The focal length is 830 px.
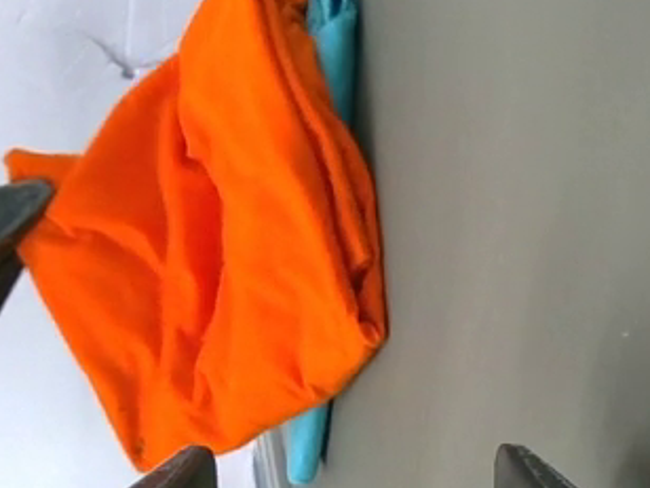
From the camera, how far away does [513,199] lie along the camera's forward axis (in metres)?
0.194

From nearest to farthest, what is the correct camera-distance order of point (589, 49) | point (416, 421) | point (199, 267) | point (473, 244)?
1. point (589, 49)
2. point (473, 244)
3. point (416, 421)
4. point (199, 267)

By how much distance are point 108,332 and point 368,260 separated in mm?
135

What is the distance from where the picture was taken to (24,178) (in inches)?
15.99

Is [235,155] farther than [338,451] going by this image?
No

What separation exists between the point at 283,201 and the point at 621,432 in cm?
19.3

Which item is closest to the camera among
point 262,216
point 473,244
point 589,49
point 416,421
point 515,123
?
point 589,49

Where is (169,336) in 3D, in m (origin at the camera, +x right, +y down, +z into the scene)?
(-0.068, 0.041, 0.366)

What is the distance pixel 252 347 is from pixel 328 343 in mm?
34

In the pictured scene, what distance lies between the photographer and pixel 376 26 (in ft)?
1.104

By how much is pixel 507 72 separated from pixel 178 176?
0.655 ft

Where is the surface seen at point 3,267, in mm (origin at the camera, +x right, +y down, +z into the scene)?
(-150, 12, 397)

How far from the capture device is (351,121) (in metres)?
0.376

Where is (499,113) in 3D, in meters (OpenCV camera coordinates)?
(0.043, -0.032, 0.206)

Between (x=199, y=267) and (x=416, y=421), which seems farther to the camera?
(x=199, y=267)

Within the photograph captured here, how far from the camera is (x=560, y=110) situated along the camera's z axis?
17.2 centimetres

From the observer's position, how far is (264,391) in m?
0.341

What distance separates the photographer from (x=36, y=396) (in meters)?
0.701

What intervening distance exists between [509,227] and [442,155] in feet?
0.192

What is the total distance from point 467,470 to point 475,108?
0.096 metres

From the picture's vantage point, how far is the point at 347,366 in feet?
1.034

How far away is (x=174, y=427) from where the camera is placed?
1.190ft

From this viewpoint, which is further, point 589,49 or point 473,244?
point 473,244
